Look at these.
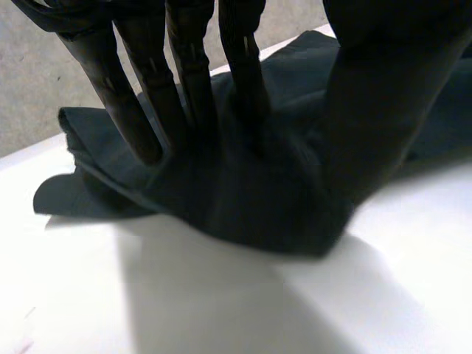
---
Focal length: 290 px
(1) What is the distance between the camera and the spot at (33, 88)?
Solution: 58.9 cm
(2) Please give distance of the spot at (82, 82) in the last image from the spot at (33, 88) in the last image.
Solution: 9.2 cm
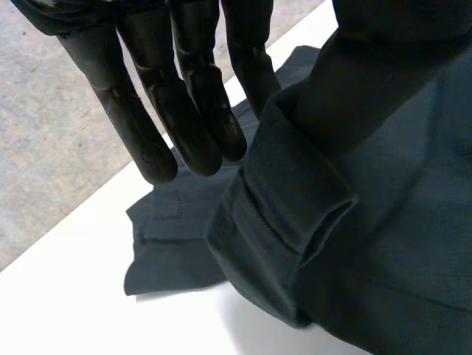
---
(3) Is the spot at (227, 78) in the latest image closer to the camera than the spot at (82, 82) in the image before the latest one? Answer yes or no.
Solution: No
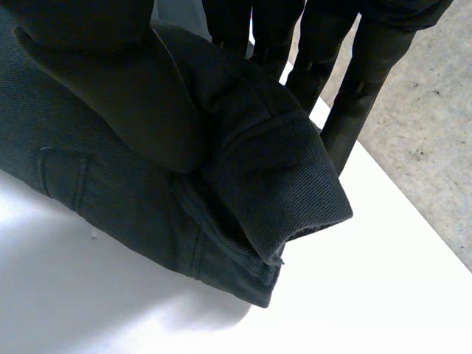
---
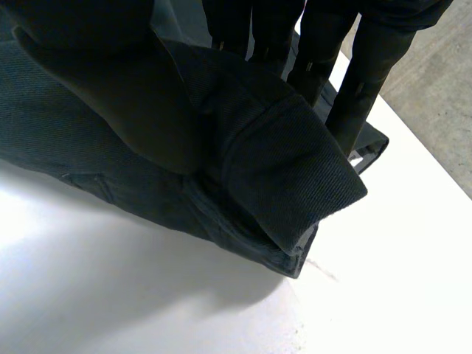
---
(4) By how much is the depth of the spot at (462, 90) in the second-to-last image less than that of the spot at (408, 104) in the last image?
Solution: 8.6 cm
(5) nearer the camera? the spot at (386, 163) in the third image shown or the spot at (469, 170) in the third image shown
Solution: The spot at (469, 170) in the third image shown
